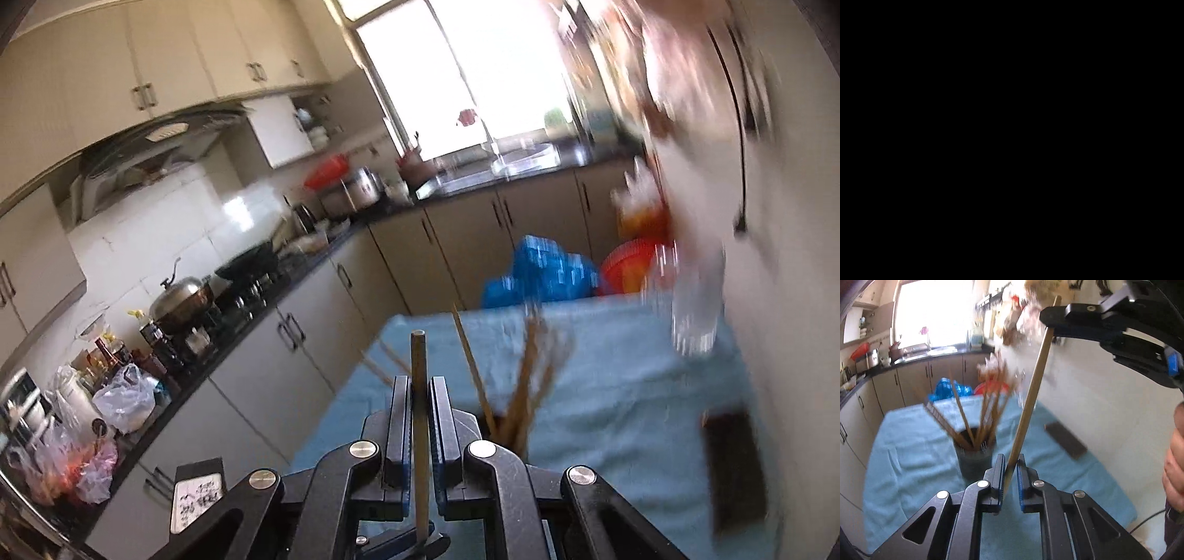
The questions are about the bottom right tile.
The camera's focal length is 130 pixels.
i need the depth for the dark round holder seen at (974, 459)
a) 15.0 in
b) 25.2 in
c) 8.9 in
c

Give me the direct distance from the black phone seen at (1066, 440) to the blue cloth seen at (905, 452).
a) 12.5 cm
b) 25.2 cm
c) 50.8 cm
c

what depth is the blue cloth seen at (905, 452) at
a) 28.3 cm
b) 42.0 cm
a

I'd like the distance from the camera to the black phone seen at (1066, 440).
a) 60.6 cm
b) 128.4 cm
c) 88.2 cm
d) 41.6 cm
d

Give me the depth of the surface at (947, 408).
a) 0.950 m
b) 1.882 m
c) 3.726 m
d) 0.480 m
d

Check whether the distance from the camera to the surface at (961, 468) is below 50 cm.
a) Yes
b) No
a

